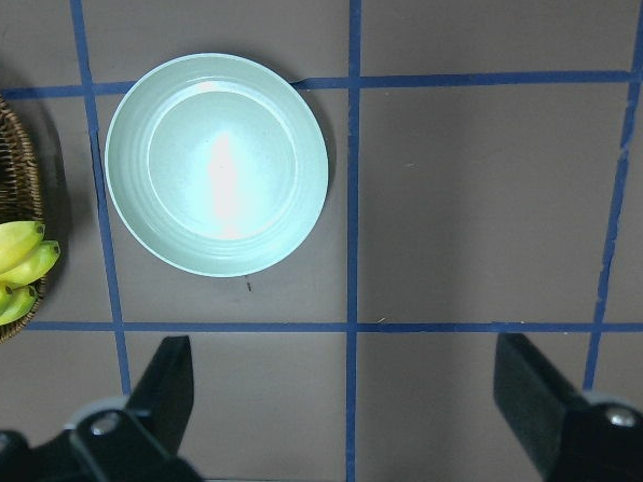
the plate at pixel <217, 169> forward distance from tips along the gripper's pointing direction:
31 centimeters.
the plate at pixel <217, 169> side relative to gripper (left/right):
Left.
